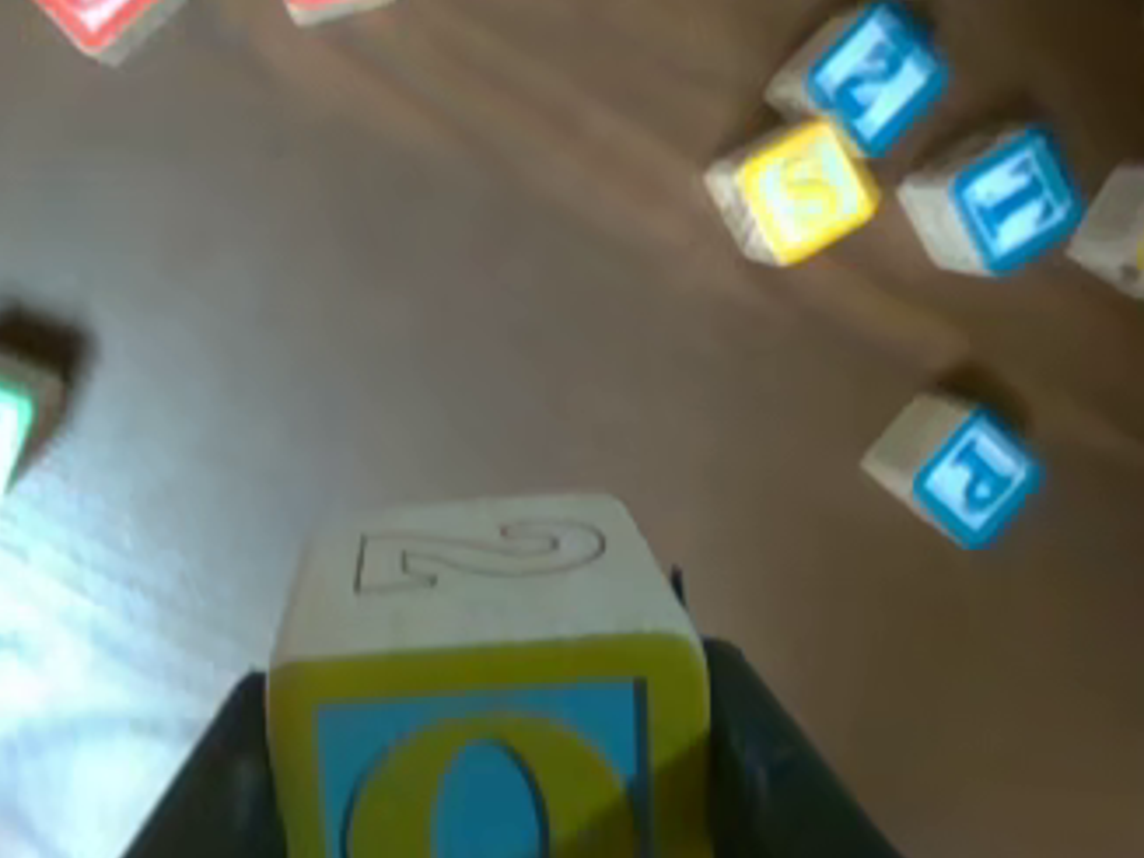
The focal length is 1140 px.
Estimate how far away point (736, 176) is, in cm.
30.3
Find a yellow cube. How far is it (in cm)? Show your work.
Location: (788, 183)
Edge pixels: (767, 136), (821, 246)
Apparent size = √((821 - 767)² + (246 - 136)²) = 123 px
True size ≈ 3.3 cm
Distance = focal length × true size / apparent size = 1140 × 3.3 / 123 = 30.6 cm
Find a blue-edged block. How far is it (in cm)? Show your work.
Location: (865, 75)
Edge pixels: (815, 35), (909, 129)
Apparent size = √((909 - 815)² + (129 - 35)²) = 133 px
True size ≈ 3.6 cm
Distance = focal length × true size / apparent size = 1140 × 3.6 / 133 = 30.9 cm
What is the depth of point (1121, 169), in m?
0.34
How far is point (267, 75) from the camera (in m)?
0.32
